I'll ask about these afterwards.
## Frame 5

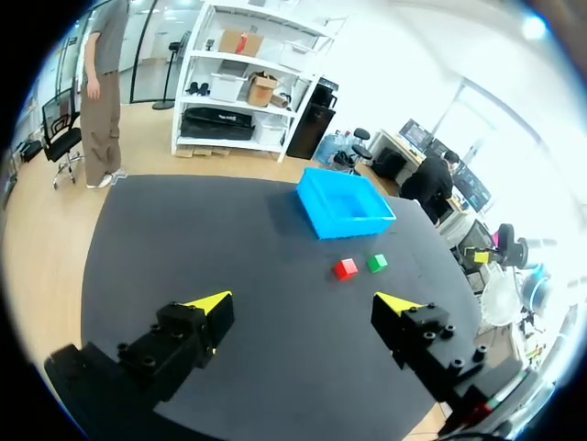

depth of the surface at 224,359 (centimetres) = 18.9
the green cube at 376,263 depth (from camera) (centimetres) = 40.0
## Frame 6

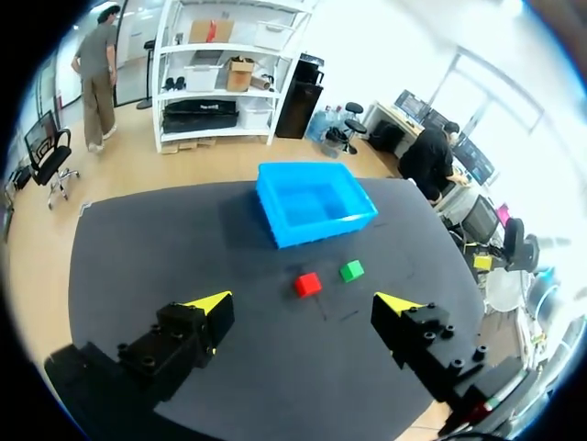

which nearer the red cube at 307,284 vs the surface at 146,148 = red cube at 307,284
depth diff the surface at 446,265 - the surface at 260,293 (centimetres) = 22.2
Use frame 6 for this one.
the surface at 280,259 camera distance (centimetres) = 34.2
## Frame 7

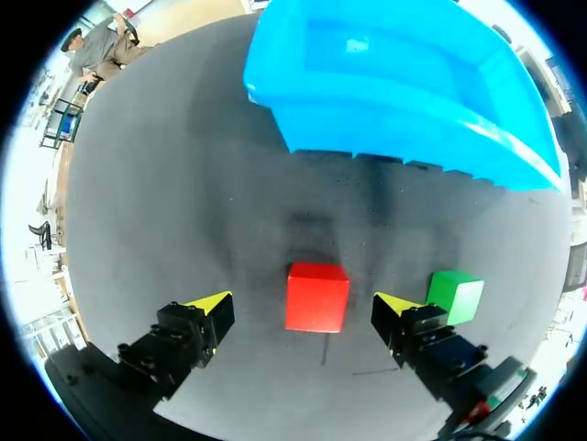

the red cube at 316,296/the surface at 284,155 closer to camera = red cube at 316,296
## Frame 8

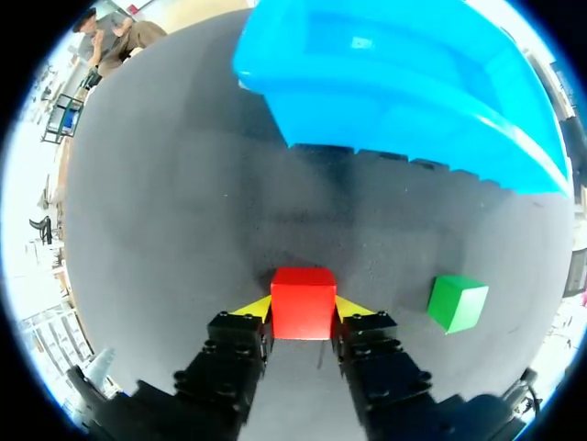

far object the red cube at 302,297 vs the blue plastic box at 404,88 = red cube
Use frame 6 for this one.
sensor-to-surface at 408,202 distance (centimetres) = 63.9
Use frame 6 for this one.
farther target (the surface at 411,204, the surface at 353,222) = surface at 411,204
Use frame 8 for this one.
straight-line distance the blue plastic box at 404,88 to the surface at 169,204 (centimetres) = 14.0
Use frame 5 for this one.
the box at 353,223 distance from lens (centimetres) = 39.9
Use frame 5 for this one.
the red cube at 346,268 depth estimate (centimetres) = 34.8
